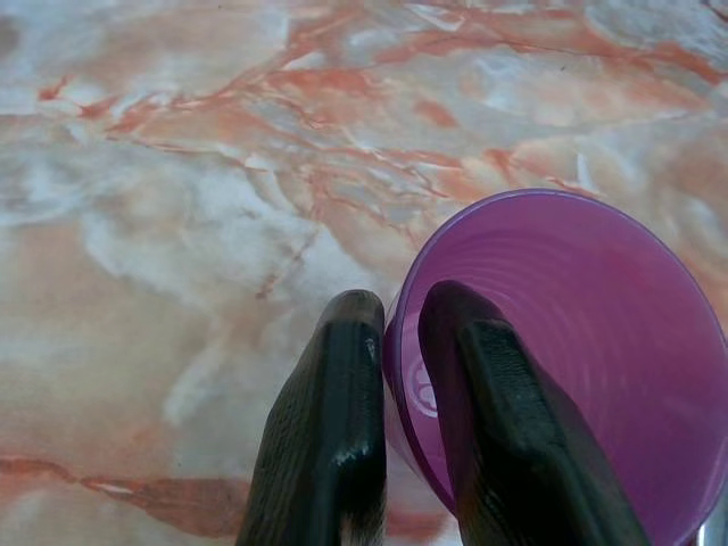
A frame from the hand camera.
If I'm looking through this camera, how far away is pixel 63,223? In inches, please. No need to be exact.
7
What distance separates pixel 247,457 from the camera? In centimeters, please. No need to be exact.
15
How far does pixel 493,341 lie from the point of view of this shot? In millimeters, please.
70
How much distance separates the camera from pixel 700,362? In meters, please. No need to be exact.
0.11
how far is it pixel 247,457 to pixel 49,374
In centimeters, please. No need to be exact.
7
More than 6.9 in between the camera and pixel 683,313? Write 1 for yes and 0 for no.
0
